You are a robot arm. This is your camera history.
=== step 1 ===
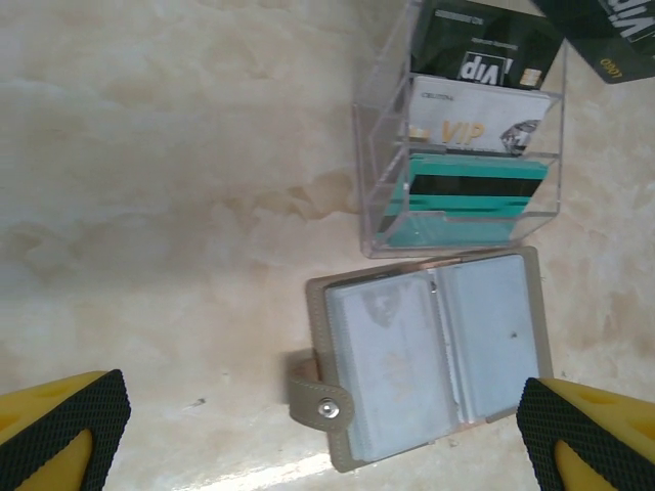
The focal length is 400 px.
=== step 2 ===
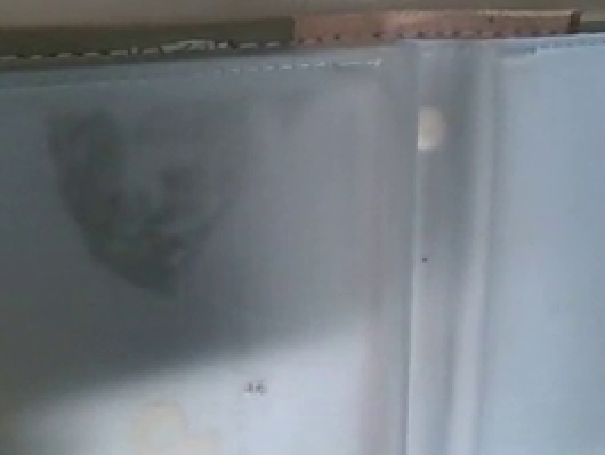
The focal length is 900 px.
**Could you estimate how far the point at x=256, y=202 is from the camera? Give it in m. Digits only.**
0.108

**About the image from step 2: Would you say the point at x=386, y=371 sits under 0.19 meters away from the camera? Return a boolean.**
True

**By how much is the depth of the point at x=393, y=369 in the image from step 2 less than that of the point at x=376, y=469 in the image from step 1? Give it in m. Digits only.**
0.101

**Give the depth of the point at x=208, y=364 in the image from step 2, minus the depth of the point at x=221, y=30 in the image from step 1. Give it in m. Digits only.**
-0.112

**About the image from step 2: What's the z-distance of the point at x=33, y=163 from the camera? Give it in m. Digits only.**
0.098

